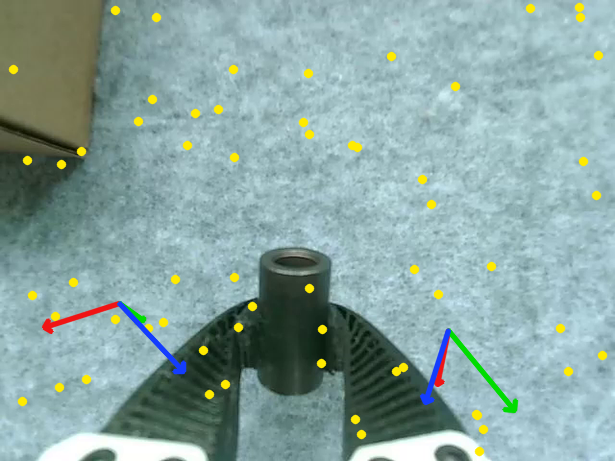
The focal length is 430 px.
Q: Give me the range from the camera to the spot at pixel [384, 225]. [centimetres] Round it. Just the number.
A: 15
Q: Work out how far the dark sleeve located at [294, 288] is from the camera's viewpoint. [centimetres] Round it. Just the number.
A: 11
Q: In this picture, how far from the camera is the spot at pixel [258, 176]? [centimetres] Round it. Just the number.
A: 15
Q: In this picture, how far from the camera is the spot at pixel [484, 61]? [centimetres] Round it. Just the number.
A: 14
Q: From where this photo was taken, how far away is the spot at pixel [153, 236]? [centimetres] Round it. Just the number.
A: 15
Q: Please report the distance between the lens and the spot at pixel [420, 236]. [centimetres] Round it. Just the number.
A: 14
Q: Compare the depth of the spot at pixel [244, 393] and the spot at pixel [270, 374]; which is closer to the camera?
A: spot at pixel [270, 374]
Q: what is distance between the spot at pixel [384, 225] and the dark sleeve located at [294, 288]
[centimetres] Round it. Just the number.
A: 5
